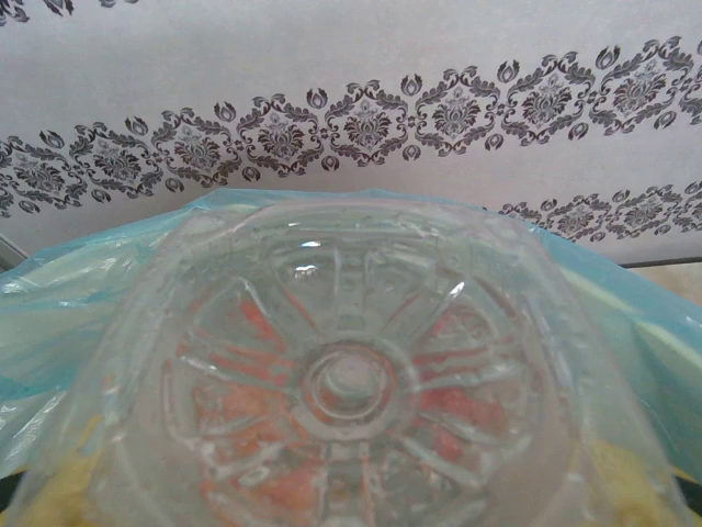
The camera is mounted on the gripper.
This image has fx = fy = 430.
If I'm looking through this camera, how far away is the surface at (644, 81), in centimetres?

27.5 centimetres.

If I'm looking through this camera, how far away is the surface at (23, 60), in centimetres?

24.1 centimetres.

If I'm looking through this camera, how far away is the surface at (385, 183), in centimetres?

33.9 centimetres.

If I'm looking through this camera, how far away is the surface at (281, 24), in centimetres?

23.4 centimetres.

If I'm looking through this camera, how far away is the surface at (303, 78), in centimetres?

26.1 centimetres.

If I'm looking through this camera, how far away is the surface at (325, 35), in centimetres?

24.0 centimetres.

